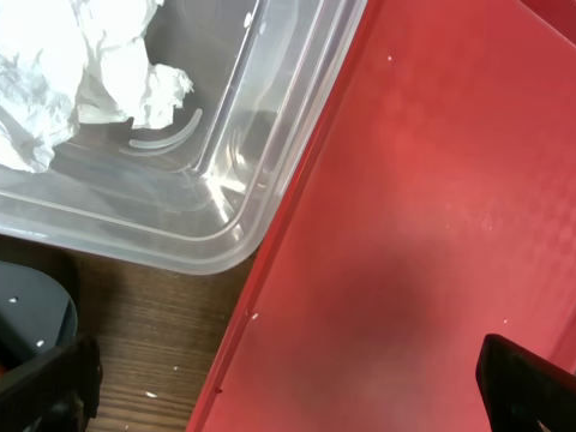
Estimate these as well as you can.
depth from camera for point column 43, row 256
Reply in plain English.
In camera coordinates, point column 43, row 256 has a depth of 7.8 in.
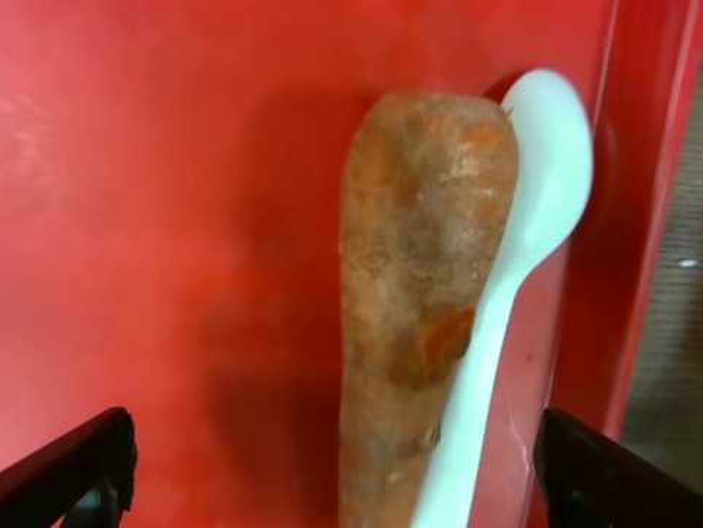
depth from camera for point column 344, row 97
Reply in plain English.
In camera coordinates, point column 344, row 97 has a depth of 4.6 in.
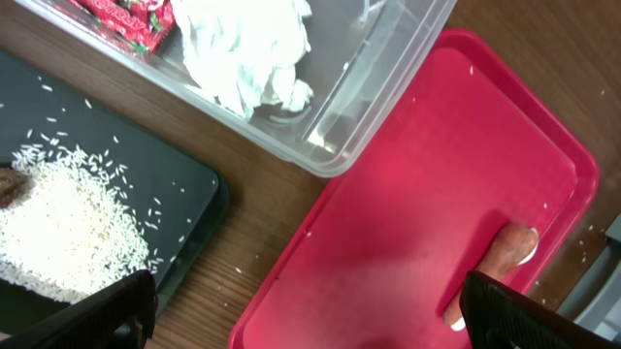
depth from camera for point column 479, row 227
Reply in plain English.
In camera coordinates, point column 479, row 227 has a depth of 14.4 in.
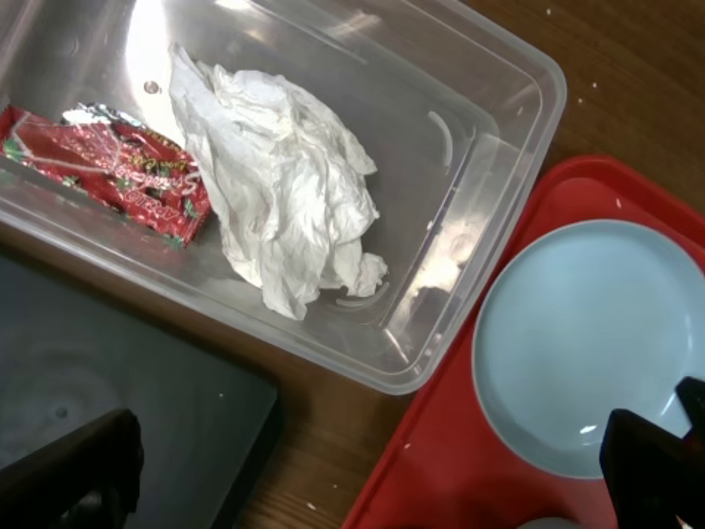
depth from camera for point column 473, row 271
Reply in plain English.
In camera coordinates, point column 473, row 271 has a depth of 9.3 in.
